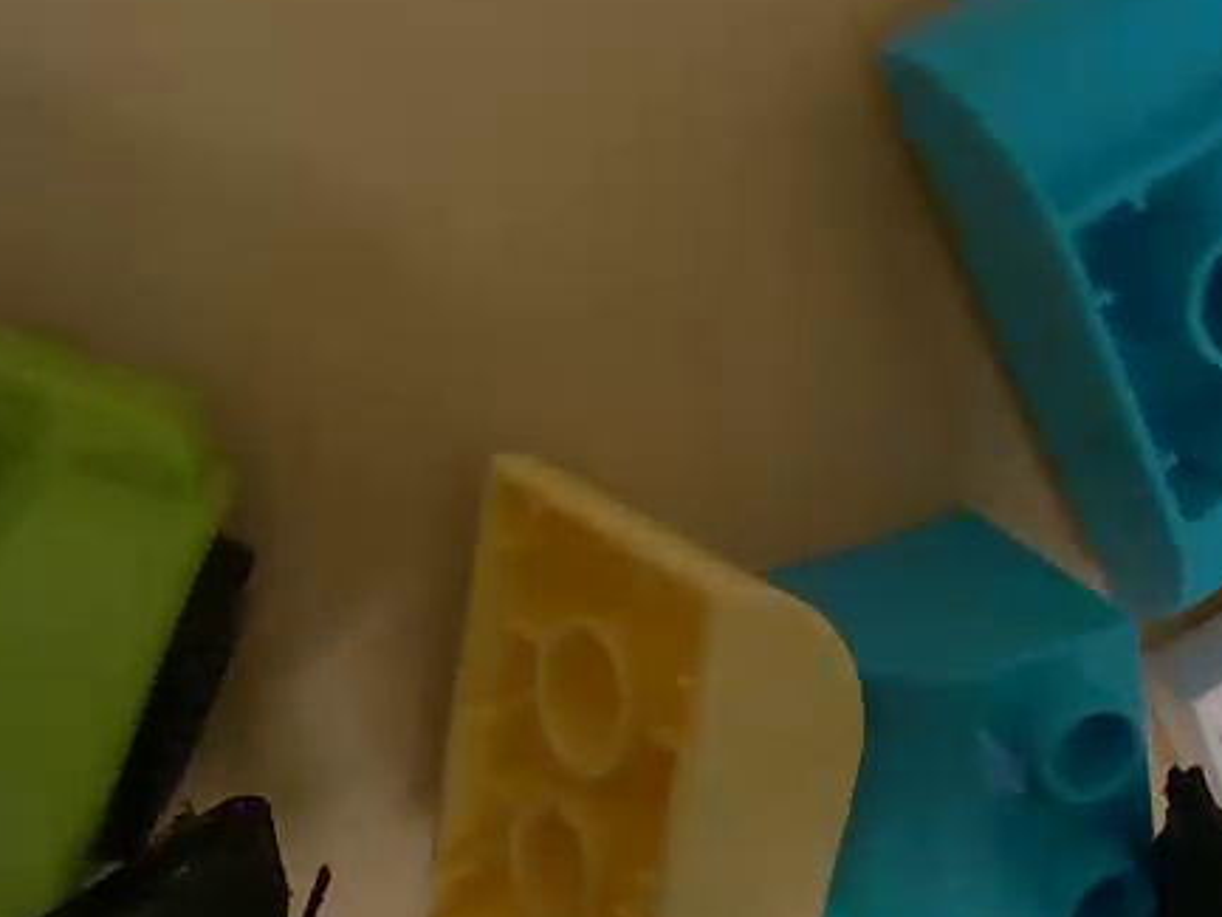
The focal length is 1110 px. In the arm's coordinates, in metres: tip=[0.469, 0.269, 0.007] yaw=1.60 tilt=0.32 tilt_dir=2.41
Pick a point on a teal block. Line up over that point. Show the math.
Teal block: pixel (989, 749)
Where the gripper would land: (707, 864)
Error right in the image ≈ 0.021 m
Error up in the image ≈ 0.011 m
Image right, in the arm's axes = (cos(yaw), sin(yaw)) = (cos(1.60), sin(1.60)) = (-0.029, 1.000)
Image up, in the arm's axes = (-sin(yaw), cos(yaw)) = (-1.000, -0.029)
Move = error right × image right + error up × image up = 0.021 × (-0.029, 1.000) + 0.011 × (-1.000, -0.029) = (-0.012, 0.021) m
Target = tip + move = (0.469, 0.269) + (-0.012, 0.021) = (0.457, 0.290) m
Length of the move = √((-0.012)² + 0.021²) = 0.024 m
Lined up before moving (within 0.02 m)? 0.024 ≥ 0.02, so no
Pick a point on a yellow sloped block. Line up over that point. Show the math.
Yellow sloped block: pixel (650, 819)
Where the gripper would land: (707, 864)
Error right in the image ≈ -0.007 m
Error up in the image ≈ 0.011 m
Image right, in the arm's axes = (cos(yaw), sin(yaw)) = (cos(1.60), sin(1.60)) = (-0.029, 1.000)
Image up, in the arm's axes = (-sin(yaw), cos(yaw)) = (-1.000, -0.029)
Move = error right × image right + error up × image up = -0.007 × (-0.029, 1.000) + 0.011 × (-1.000, -0.029) = (-0.011, -0.007) m
Target = tip + move = (0.469, 0.269) + (-0.011, -0.007) = (0.458, 0.262) m
Length of the move = √((-0.011)² + (-0.007)²) = 0.013 m
Lined up before moving (within 0.02 m)? 0.013 < 0.02, so yes
